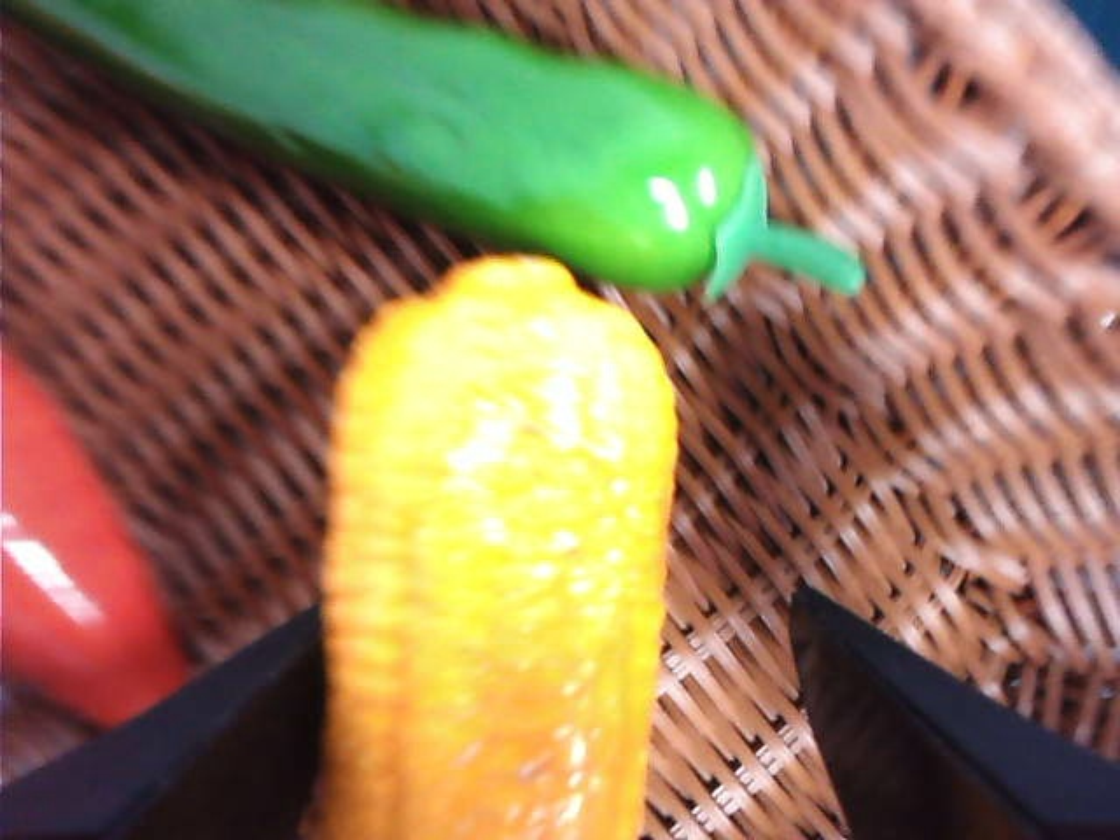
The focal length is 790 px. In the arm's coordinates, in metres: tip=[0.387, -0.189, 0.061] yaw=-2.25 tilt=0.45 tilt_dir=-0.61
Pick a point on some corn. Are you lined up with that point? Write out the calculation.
Corn: pixel (499, 560)
Where the gripper would land: (579, 612)
Offset right in the picture ≈ -0.008 m
Offset up in the picture ≈ 0.010 m
Picture right, in the arm's axes = (cos(yaw), sin(yaw)) = (cos(-2.25), sin(-2.25)) = (-0.628, -0.778)
Picture up, in the arm's axes = (-sin(yaw), cos(yaw)) = (0.778, -0.628)
Move = offset right × picture right + offset up × picture up = -0.008 × (-0.628, -0.778) + 0.010 × (0.778, -0.628) = (0.013, 0.000) m
Goal = tip + move = (0.387, -0.189) + (0.013, 0.000) = (0.400, -0.189) m
Length of the move = √(0.013² + 0.000²) = 0.013 m
Lined up (within 0.02 m)? 0.013 < 0.02, so yes
